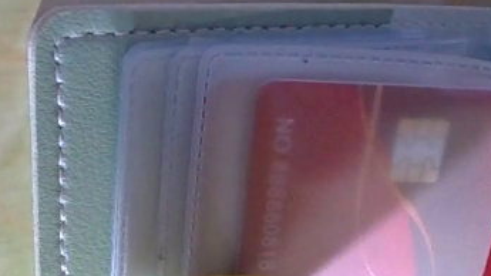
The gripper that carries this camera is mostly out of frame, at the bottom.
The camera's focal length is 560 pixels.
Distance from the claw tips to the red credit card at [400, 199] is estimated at 3.1 centimetres.
